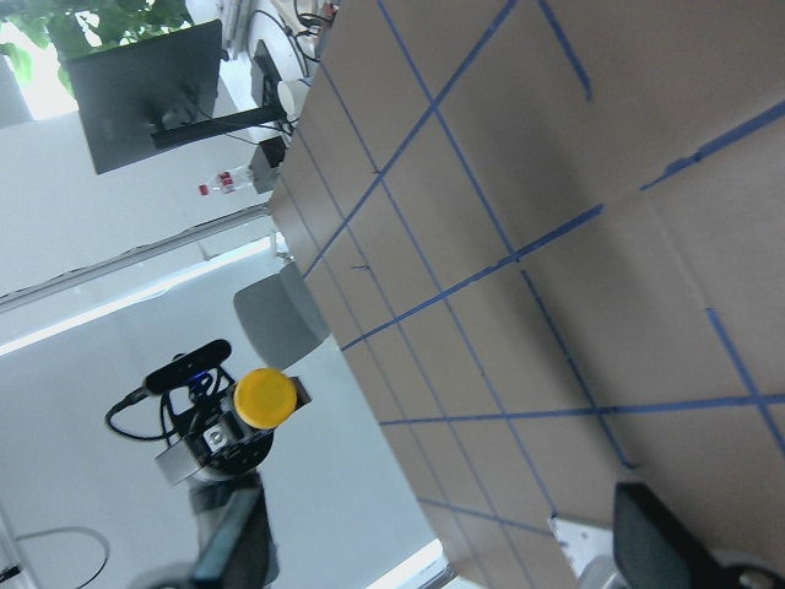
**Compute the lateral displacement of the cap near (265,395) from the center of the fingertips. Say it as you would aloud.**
eleven centimetres left

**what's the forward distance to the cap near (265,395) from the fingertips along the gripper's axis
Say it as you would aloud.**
twenty-four centimetres

